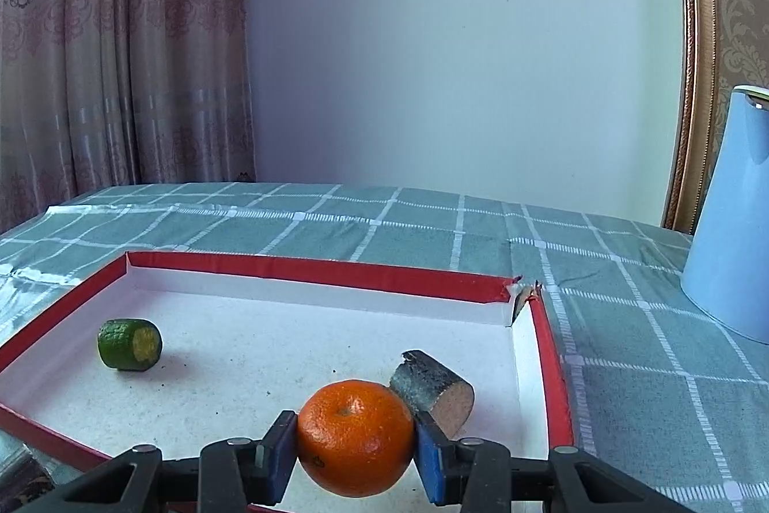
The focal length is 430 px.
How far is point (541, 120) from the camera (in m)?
0.878
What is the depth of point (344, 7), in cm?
95.4
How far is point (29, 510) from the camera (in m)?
0.053
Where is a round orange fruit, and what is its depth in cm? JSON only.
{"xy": [354, 426], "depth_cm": 12.2}
